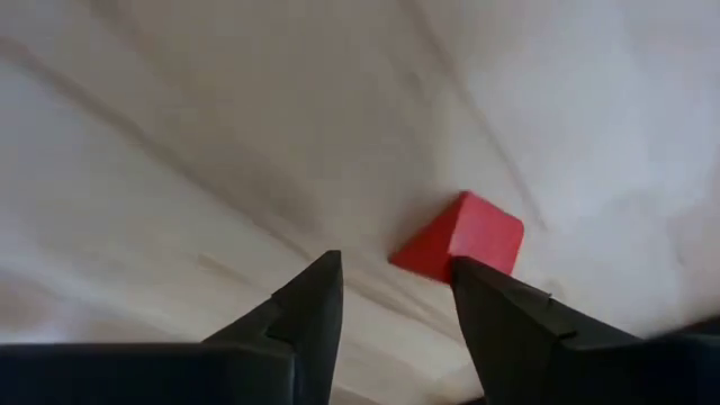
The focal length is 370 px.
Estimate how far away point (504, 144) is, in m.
0.100
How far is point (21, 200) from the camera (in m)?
0.096
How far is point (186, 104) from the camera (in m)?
0.083
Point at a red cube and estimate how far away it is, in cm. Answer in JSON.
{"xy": [466, 240], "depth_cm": 11.0}
